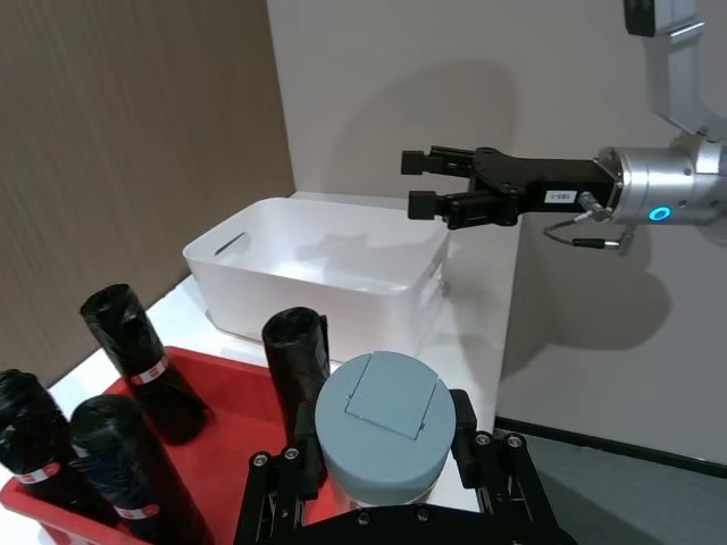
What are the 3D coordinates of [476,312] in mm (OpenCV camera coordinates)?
(148, 61, 600)

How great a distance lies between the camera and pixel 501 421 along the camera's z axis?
47.40 inches

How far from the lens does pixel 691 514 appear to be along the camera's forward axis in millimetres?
1030

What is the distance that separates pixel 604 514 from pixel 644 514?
0.090 metres

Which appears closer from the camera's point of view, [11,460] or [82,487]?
[11,460]

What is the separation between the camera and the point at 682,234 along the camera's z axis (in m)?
0.820

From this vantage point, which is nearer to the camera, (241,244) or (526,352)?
(241,244)

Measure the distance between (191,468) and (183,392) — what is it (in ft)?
0.228

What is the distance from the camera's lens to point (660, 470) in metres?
1.127

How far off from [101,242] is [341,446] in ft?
1.739

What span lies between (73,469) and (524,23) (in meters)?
0.811

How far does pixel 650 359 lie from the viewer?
97.0cm

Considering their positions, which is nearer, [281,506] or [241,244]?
[281,506]

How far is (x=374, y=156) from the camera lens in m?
0.902

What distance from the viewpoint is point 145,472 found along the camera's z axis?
0.883 ft

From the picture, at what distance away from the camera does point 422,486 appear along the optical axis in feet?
0.504

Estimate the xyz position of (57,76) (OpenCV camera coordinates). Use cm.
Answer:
(-34.0, -21.1, 48.8)

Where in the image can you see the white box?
(341, 284)
